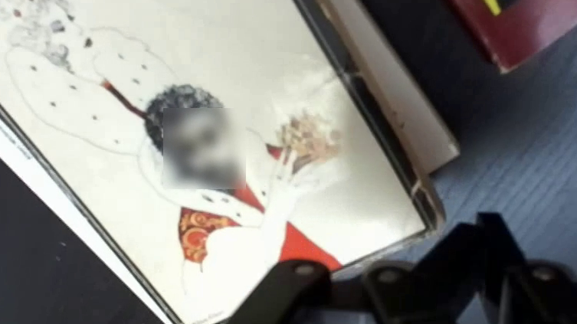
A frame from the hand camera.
what depth is the point at 135,141 at
Report lengths in metres. Use a full sentence.
In this image, the depth of the point at 135,141 is roughly 0.196m.
What's the distance from my viewpoint to the point at 197,100, in metres? Use a full sentence.
From where the picture was taken, the point at 197,100 is about 0.186m away.
What distance is there between the point at 173,223 and the point at 124,18, in metres? Use a full sentence.
The distance from the point at 173,223 to the point at 124,18 is 0.070m.
Does the point at 27,97 fall at a range of less than 0.11m from the camera? Reply YES or NO.
NO
